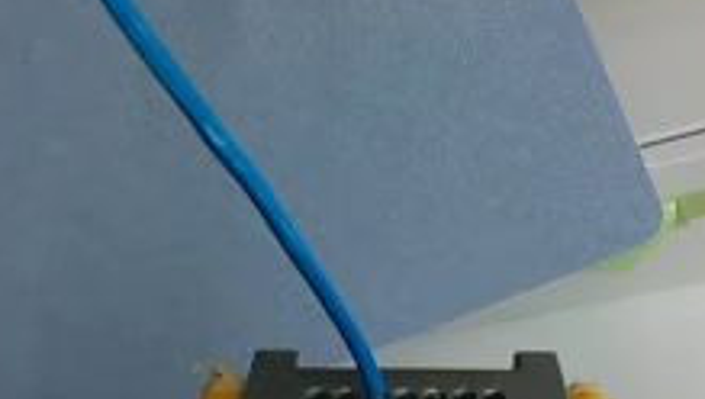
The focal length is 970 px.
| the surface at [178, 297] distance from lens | 31 inches |
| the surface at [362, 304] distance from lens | 31 inches |
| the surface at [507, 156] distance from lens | 28 inches |
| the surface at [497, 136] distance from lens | 28 inches |
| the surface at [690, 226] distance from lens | 32 inches |
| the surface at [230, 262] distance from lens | 30 inches |
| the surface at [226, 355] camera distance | 33 inches |
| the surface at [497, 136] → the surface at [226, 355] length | 12 inches |
